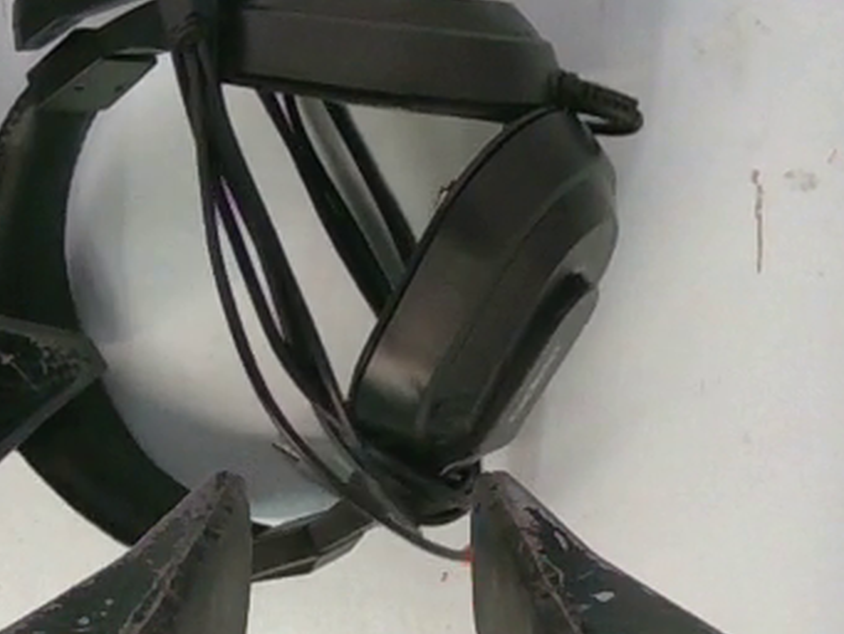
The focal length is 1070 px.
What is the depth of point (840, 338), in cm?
26.5
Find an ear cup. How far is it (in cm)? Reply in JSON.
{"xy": [493, 303], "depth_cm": 20.3}
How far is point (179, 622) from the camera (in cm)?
9.4
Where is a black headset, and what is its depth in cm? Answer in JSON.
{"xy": [310, 16], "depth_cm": 21.2}
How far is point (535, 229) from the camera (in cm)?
20.4
